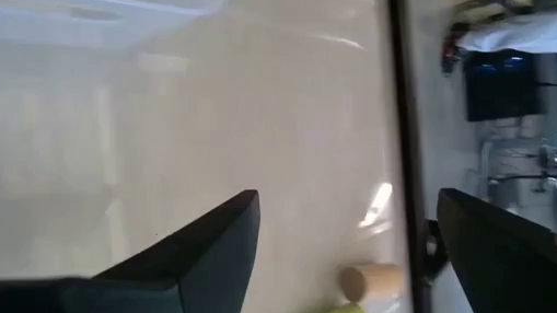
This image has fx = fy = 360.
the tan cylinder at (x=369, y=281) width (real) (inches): 1.3
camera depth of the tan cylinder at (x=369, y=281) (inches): 12.1
